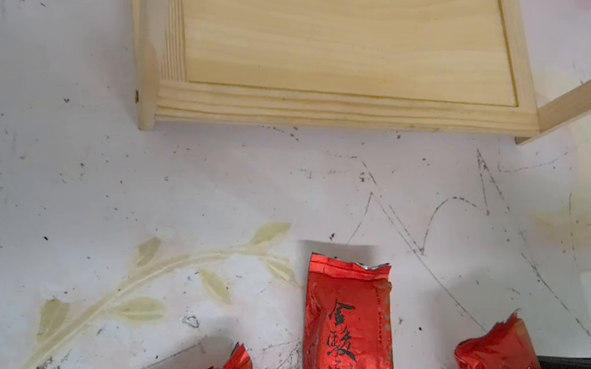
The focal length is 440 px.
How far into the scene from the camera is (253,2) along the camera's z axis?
292 millimetres

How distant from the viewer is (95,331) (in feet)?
0.746

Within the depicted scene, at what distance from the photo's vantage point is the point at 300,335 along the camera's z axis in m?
0.267

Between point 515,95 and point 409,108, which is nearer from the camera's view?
point 409,108

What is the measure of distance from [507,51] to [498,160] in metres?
0.080

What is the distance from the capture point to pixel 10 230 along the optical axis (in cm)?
22.7

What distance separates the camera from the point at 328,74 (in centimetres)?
29.9

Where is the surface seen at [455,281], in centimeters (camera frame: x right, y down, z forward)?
(11.9, 6.9, 31.7)

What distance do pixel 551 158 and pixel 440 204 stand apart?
13.1cm

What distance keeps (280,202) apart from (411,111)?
110mm

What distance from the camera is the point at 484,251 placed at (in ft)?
1.095

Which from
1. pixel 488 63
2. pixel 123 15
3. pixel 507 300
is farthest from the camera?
pixel 488 63

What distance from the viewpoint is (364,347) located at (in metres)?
0.250

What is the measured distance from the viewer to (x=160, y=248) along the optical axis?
0.251 m

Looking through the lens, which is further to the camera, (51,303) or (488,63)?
(488,63)

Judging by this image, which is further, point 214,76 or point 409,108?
point 409,108

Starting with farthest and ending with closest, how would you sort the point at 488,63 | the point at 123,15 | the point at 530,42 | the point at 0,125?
1. the point at 530,42
2. the point at 488,63
3. the point at 123,15
4. the point at 0,125

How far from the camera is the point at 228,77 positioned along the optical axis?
0.890 ft

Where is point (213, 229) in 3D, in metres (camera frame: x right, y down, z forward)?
(-0.050, 0.027, 0.266)

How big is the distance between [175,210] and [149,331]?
2.63 inches

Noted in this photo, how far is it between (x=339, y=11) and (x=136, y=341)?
9.33 inches

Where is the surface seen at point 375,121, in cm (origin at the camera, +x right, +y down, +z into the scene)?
(5.3, -3.7, 29.9)

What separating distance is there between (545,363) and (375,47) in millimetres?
226
